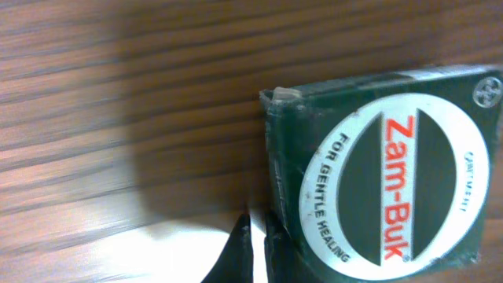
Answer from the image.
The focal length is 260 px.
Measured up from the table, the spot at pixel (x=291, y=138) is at two centimetres.
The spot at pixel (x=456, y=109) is two centimetres above the table.
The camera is nine centimetres above the table.
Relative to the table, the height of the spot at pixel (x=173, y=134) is zero centimetres.
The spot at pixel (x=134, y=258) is zero centimetres above the table.
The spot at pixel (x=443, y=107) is two centimetres above the table.
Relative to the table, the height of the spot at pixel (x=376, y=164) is two centimetres.
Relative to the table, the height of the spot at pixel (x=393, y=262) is two centimetres.
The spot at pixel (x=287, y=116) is two centimetres above the table.
